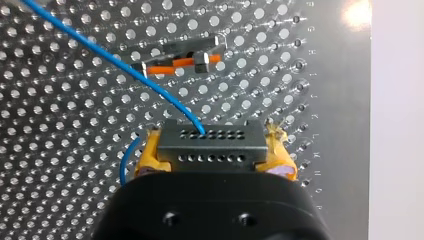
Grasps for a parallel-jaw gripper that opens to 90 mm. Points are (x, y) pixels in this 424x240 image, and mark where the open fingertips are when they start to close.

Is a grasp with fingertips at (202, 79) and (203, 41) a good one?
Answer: Yes

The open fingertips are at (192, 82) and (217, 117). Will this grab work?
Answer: No

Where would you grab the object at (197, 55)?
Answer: [[189, 43], [217, 80]]

